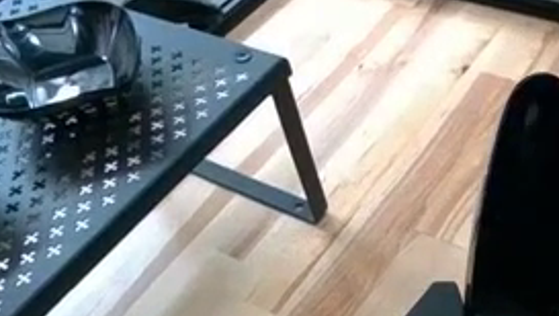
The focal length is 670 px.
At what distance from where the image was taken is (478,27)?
1.909 feet

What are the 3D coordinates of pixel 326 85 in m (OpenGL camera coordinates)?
(0.042, 0.061, -0.571)

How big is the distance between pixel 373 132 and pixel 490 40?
14.6cm

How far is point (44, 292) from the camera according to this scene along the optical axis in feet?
0.963

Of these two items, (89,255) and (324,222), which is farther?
(324,222)

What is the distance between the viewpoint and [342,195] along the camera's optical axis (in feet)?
1.558

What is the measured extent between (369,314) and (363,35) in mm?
294

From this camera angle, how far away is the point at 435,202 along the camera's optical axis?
1.480 ft

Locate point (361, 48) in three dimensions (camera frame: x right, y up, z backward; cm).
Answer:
(7.5, 9.7, -59.6)

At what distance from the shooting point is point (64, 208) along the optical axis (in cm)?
32.5

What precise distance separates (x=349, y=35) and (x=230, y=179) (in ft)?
0.627

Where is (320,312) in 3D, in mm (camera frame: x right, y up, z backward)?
(26, -96, -409)

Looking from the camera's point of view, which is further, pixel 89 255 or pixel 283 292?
pixel 283 292

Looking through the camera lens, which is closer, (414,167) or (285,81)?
(285,81)

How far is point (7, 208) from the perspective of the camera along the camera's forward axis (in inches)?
13.15

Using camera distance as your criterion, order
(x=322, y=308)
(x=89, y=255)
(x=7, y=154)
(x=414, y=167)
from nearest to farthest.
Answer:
(x=89, y=255), (x=7, y=154), (x=322, y=308), (x=414, y=167)

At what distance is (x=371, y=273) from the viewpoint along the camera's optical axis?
0.420 metres

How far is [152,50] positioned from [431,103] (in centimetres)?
22.5

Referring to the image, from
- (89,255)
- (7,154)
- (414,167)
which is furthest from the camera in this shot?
(414,167)

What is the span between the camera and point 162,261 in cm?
47.2

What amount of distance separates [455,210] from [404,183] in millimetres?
45

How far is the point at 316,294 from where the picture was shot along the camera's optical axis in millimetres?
420

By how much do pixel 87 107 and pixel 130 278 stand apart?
0.465ft
